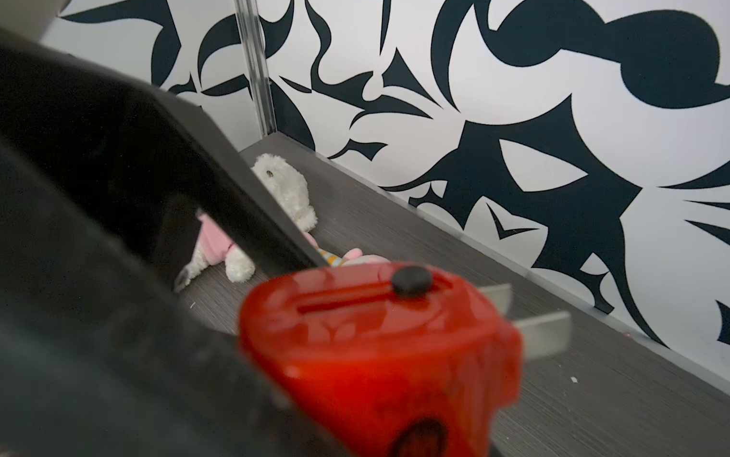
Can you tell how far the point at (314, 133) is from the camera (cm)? Looks like 72.4 cm.
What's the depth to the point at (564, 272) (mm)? 511 mm, roughly.
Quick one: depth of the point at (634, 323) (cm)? That's 48.7 cm.
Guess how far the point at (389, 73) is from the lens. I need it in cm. The depth is 52.2 cm.
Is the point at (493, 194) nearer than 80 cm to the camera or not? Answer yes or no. yes
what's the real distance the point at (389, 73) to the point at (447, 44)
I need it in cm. Straight line: 10.9 cm.
